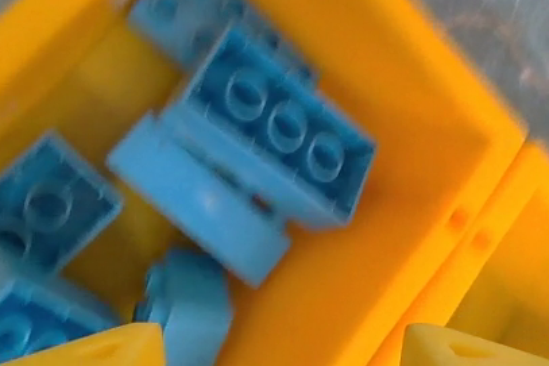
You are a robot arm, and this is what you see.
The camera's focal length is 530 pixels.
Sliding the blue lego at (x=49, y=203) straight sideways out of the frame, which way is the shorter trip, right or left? left
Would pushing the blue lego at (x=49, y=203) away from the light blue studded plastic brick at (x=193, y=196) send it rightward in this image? no
